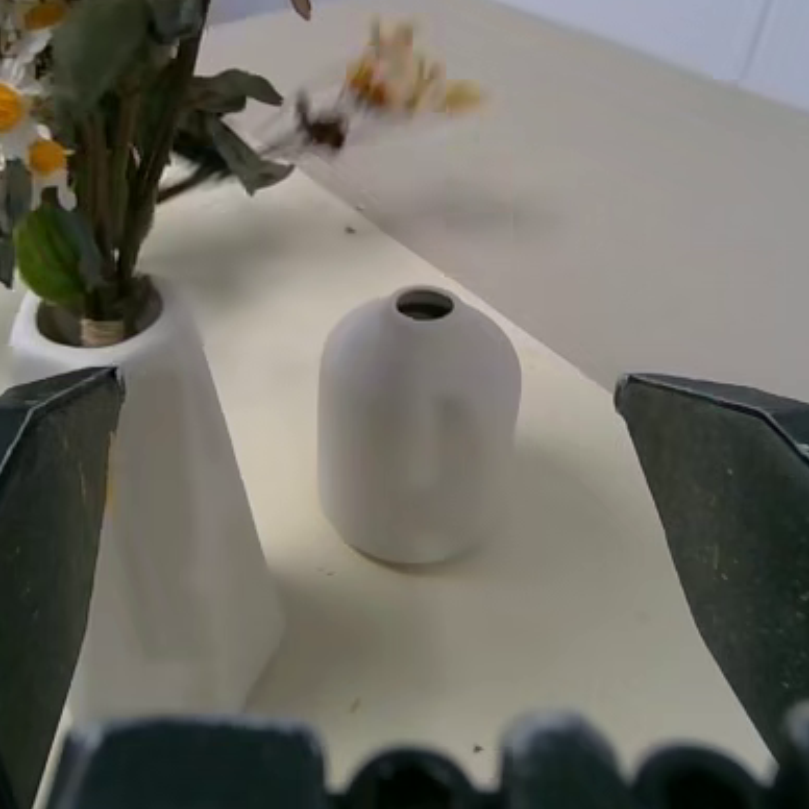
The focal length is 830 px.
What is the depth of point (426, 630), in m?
0.282
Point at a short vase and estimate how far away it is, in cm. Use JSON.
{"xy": [420, 422], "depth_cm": 26.4}
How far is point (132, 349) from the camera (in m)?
0.190
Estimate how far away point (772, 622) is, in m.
0.074
